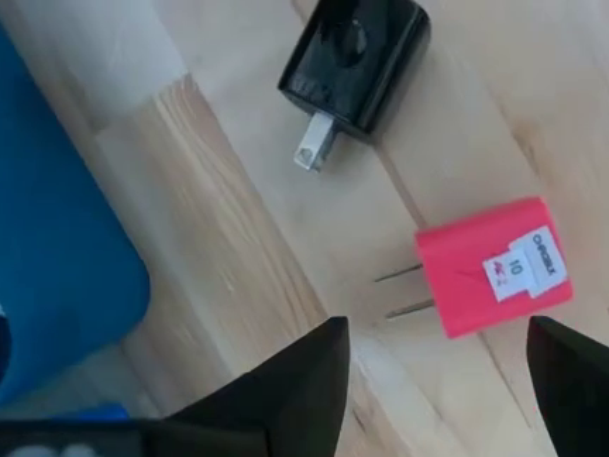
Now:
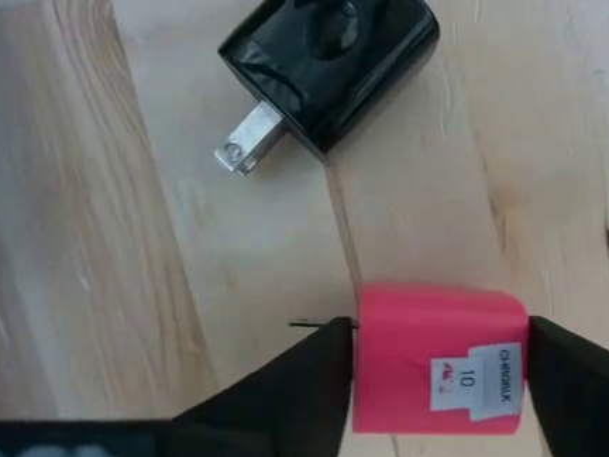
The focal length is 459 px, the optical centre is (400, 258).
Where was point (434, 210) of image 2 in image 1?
[470, 157]
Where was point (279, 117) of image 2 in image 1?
[331, 120]
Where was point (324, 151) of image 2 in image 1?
[369, 133]
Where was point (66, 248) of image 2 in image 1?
[212, 265]
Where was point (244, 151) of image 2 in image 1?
[313, 152]
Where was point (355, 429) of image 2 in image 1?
[448, 336]
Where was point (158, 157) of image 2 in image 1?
[255, 180]
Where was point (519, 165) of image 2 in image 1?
[530, 99]
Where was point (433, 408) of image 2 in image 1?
[499, 299]
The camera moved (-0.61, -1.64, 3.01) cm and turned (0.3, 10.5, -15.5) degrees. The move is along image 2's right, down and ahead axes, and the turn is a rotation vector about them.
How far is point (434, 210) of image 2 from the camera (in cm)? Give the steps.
Match in image 1: (470, 157)
Lens distortion: small
Corrected for the turn = (470, 157) rotated by (-0.3, -10.5, 15.5) degrees = (410, 172)
Shift in y = 172 − 210 = -38 px
Pixels from centre = 172 − 258 = -86 px
Depth = (focal length × move down − pixels from centre × move ahead) ÷ shift = (459 × (-1.64) − (-86) × 3.01) ÷ (-38) = (-752.76 − (-258.86)) ÷ (-38) = -493.9 ÷ (-38) = 13.0 cm
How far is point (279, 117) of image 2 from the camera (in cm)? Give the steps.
Match in image 1: (331, 120)
Lens distortion: small
Corrected for the turn = (331, 120) rotated by (-0.3, -10.5, 15.5) degrees = (284, 92)
Shift in y = 92 − 117 = -25 px
Pixels from centre = 92 − 258 = -166 px
Depth = (focal length × move down − pixels from centre × move ahead) ÷ shift = (459 × (-1.64) − (-166) × 3.01) ÷ (-25) = (-752.76 − (-499.66)) ÷ (-25) = -253.1 ÷ (-25) = 10.1 cm
